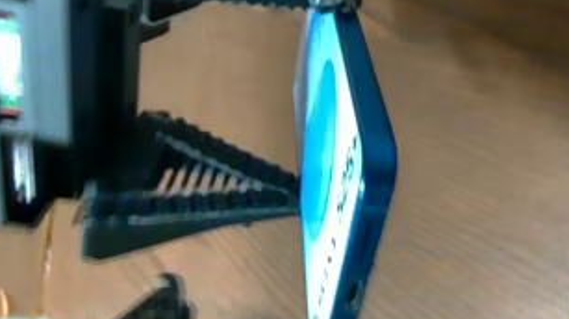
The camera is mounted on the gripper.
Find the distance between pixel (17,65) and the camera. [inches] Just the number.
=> 6.6
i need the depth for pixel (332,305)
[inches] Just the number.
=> 5.5
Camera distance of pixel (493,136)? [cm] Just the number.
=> 25.5
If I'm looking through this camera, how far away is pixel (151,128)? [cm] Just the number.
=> 24.6
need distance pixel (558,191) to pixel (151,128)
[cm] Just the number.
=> 16.3
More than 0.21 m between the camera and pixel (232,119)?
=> yes
